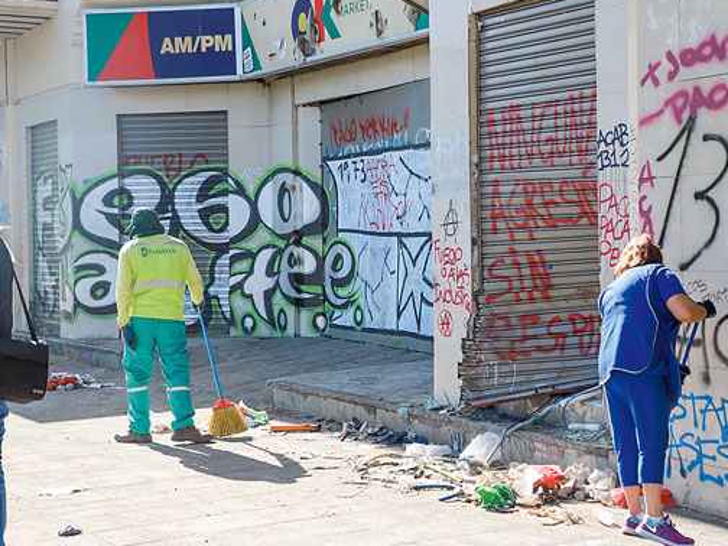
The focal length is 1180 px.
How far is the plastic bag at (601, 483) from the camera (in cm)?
730.1
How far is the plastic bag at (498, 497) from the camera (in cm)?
716.8
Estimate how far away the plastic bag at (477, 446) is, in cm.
825.8
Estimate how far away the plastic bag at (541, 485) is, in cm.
721.5
